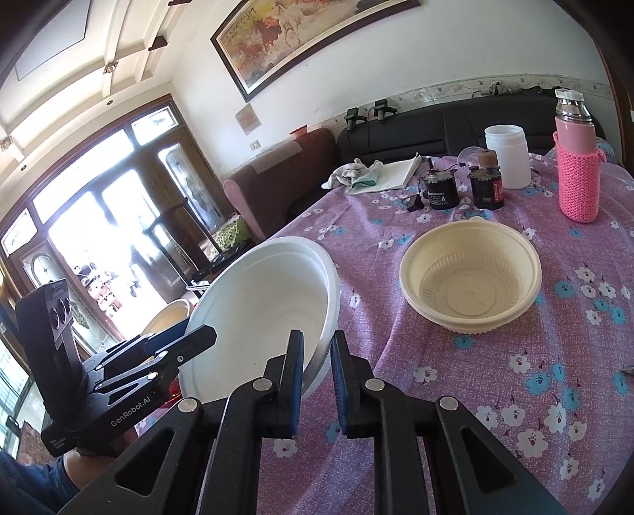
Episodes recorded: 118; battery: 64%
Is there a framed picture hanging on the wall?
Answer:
Yes, there is.
Need depth of the cloth near [373, 173] from the camera. Report lengths in feet. Leave out the unit.
Answer:
2.0
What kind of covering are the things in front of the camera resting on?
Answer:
A purple floral tablecloth
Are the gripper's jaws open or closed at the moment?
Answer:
Open
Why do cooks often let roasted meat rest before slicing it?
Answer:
Resting helps the meat hold on to its juices when it is cut.
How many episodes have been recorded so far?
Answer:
118 episodes have been recorded so far.
